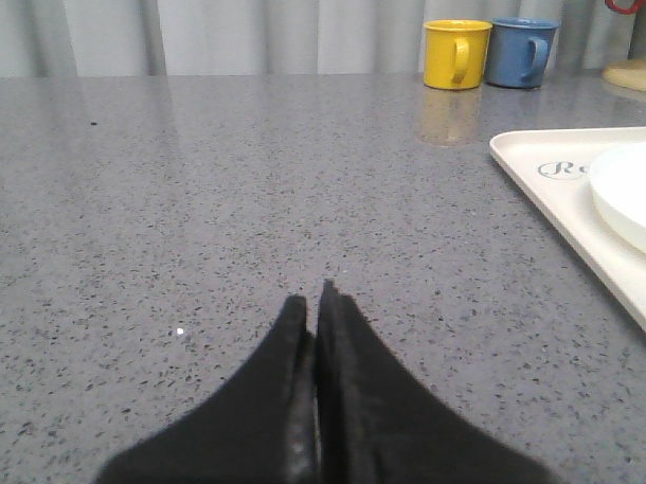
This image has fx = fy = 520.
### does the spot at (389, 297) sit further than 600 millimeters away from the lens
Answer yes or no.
No

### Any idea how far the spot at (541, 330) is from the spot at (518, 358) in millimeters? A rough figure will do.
Approximately 23 millimeters

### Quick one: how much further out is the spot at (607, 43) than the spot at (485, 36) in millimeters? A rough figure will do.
Approximately 101 millimeters

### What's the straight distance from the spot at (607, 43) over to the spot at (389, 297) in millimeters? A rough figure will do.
Approximately 620 millimeters

